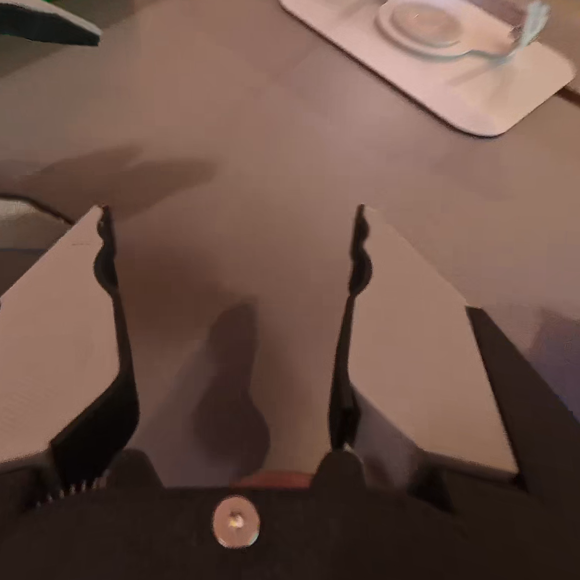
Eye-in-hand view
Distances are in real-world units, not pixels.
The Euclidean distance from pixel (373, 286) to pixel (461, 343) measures 2.1 cm.
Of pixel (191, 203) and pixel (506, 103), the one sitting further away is pixel (506, 103).
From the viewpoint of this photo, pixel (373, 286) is 9.8 cm away.
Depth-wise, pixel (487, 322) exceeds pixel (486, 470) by 2.5 cm.
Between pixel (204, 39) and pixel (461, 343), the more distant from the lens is pixel (204, 39).
